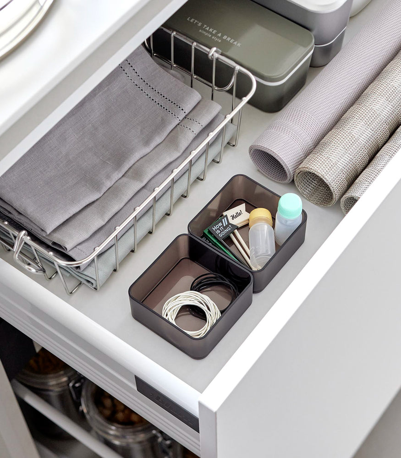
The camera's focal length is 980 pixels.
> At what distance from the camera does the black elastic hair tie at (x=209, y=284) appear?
44.6 inches
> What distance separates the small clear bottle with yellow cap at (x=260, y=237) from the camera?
45.1 inches
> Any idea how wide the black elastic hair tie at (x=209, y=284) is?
2.2 inches
